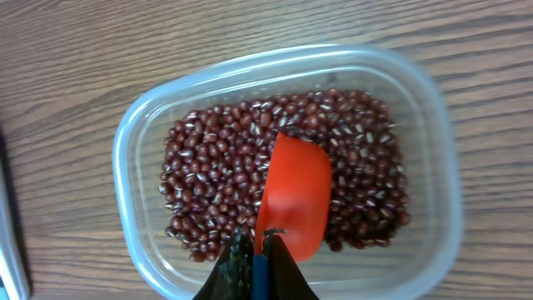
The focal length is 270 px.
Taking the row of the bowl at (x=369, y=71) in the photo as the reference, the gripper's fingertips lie below it.
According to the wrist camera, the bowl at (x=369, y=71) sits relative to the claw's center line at 5.3 cm up.
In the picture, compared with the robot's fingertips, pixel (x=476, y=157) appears higher.
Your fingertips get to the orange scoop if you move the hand 1.3 cm to the right, 0.1 cm up and 2.5 cm forward.
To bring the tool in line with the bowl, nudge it right.
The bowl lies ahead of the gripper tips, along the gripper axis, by 5.2 cm.
